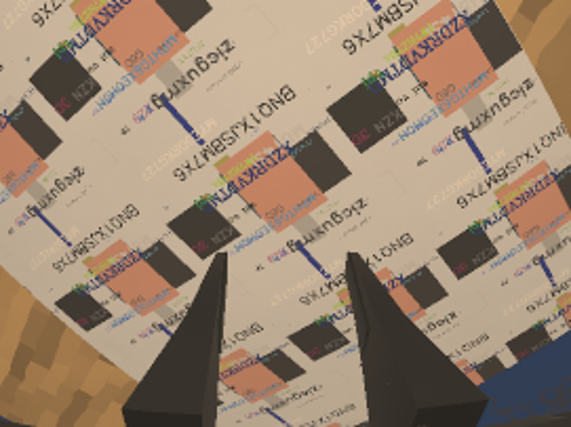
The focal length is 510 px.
estimated depth of pixel (x=41, y=167): 17.0 centimetres.
depth of pixel (x=26, y=141): 16.5 centimetres.
camera range to pixel (x=165, y=230): 18.3 centimetres.
pixel (x=49, y=226) z distance from camera: 18.3 centimetres.
pixel (x=41, y=167) ↔ pixel (x=49, y=226) distance: 2.5 centimetres.
pixel (x=26, y=141) to pixel (x=165, y=230) dist: 6.0 centimetres.
